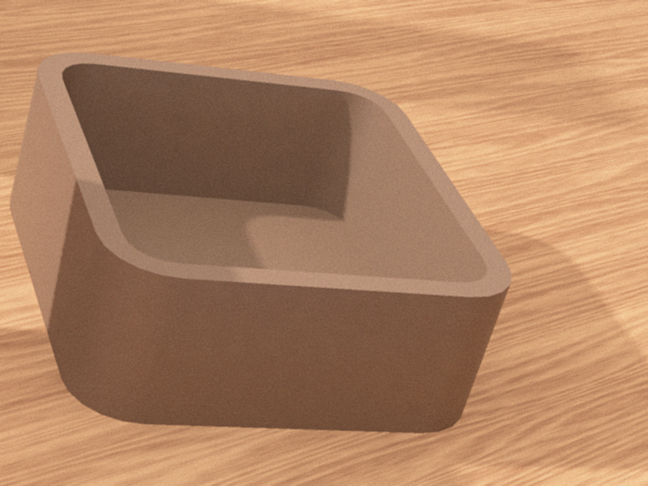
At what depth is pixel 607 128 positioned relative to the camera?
757 millimetres

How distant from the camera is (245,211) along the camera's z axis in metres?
0.61

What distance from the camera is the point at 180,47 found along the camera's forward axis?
0.71m

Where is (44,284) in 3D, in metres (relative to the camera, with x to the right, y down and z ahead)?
(-0.079, 0.012, 0.529)

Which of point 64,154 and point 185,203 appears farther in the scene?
point 185,203

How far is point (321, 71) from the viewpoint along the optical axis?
73.0 centimetres

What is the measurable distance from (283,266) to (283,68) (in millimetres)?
157

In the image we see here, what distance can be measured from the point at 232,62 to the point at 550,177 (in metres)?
0.13

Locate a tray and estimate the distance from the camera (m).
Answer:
[249,207], 0.611 m

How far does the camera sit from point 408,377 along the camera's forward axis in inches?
20.33

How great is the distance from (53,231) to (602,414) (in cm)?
17.5

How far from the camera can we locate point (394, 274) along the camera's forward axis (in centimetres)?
58.2

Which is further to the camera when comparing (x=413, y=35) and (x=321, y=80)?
(x=413, y=35)

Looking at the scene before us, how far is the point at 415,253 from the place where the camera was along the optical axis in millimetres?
569

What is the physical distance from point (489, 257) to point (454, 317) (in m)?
0.03

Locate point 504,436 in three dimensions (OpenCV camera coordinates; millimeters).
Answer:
(52, 56, 540)

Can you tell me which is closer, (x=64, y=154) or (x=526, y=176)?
(x=64, y=154)

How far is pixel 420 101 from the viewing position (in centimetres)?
73.0
